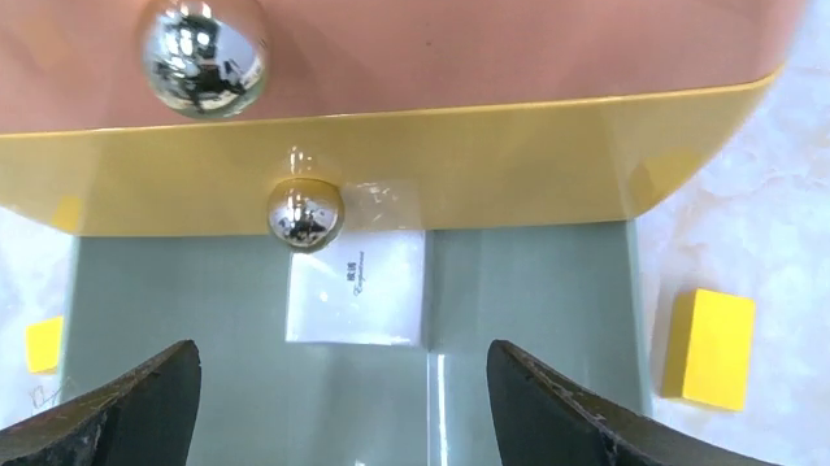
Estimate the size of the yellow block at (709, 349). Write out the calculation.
Real span ≈ 4.9 cm
Opposite edges: (702, 402), (717, 293)
Span in the image = √((717 − 702)² + (402 − 293)²) = 110 px
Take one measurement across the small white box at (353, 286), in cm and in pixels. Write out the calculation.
Real span ≈ 5.5 cm
Opposite edges: (289, 284), (424, 289)
Span in the image = √((424 − 289)² + (289 − 284)²) = 135 px
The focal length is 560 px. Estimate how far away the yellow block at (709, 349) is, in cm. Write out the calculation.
Distance from the camera = focal length × real span / span in the image = 560 × 4.9 / 110 = 24.9 cm
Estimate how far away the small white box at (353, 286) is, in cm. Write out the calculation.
Distance from the camera = focal length × real span / span in the image = 560 × 5.5 / 135 = 22.8 cm
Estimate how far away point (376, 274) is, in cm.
22.5
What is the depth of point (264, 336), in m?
0.295
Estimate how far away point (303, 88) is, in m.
0.117
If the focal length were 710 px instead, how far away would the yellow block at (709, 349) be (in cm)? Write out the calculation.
Distance from the camera = focal length × real span / span in the image = 710 × 4.9 / 110 = 31.6 cm
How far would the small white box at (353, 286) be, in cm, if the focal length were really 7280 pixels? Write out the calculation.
Distance from the camera = focal length × real span / span in the image = 7280 × 5.5 / 135 = 296.6 cm
